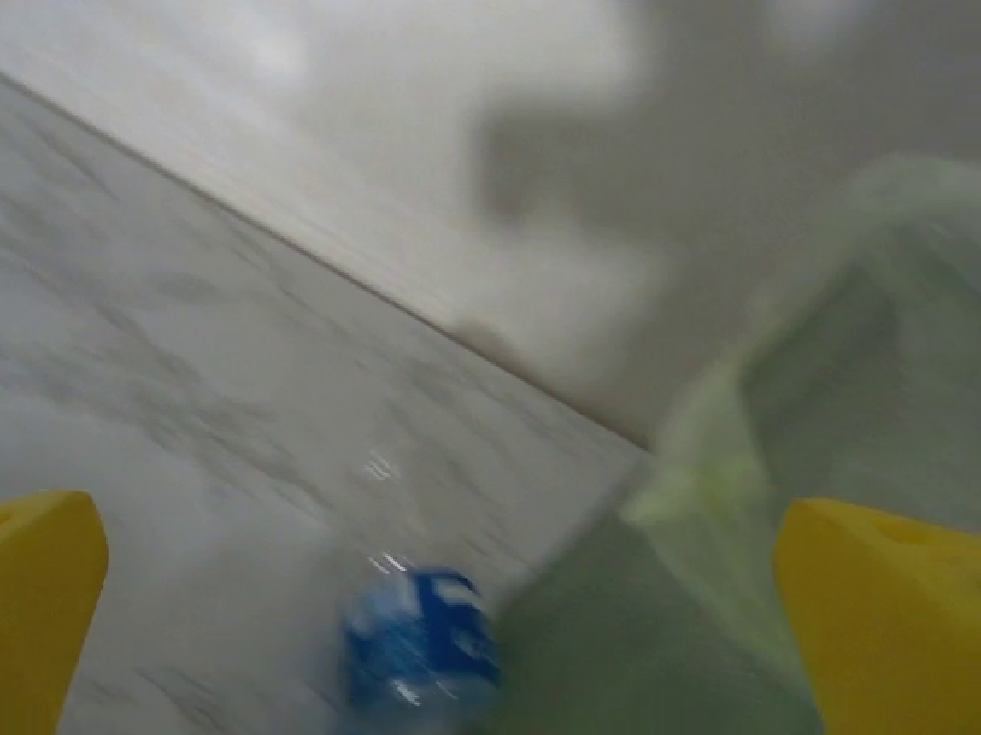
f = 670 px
The forward distance from the fingertips along the tool axis to the bin near x=810, y=446 is 9cm.
Centering the tool tip on the bin near x=810, y=446 calls for a sideways translation of 11cm right.
The blue bottle near x=419, y=641 is located 20cm from the end effector's fingertips.
